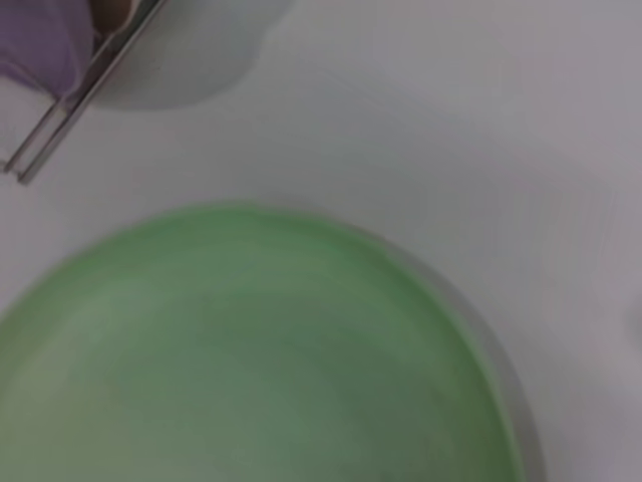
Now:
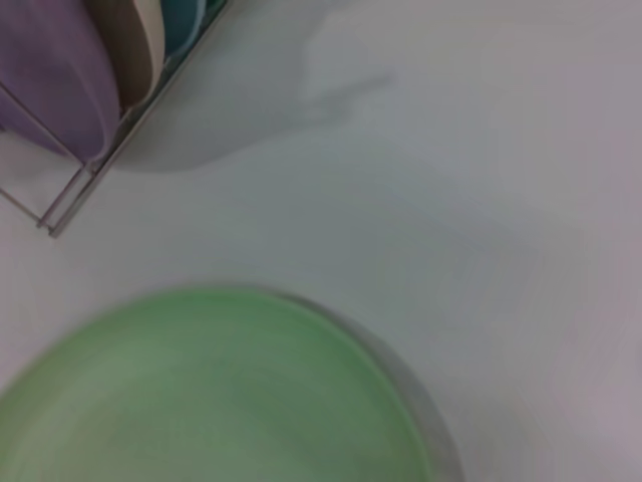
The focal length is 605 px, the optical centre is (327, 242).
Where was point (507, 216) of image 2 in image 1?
[549, 168]
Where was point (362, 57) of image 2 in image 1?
out of view
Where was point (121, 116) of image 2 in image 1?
[100, 44]
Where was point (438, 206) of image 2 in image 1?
[468, 155]
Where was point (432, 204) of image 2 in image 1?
[461, 153]
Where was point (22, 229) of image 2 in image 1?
out of view
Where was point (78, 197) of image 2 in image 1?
[52, 138]
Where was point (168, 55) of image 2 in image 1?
out of view
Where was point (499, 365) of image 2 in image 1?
[537, 341]
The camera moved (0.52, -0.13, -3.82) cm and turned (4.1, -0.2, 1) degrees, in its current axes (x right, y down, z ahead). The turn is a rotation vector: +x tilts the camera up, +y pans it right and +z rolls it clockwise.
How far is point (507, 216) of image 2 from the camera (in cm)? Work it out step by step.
In image 1: (549, 168)
Lens distortion: small
Without the rotation = (549, 168) rotated by (-4.1, 0.2, -1) degrees = (549, 208)
Shift in x = 549 − 507 = 42 px
Pixels from centre = 549 − 327 = 222 px
Depth = (focal length × move right − pixels from centre × move ahead) / shift = (605 × 0.52 − 222 × (-3.82)) / 42 = (314.6 − (-848.04)) / 42 = 1162.64 / 42 = 27.7 cm
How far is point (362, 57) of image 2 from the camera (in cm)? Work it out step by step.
In image 1: out of view, so can't triangulate
Estimated depth ≈ 33.6 cm
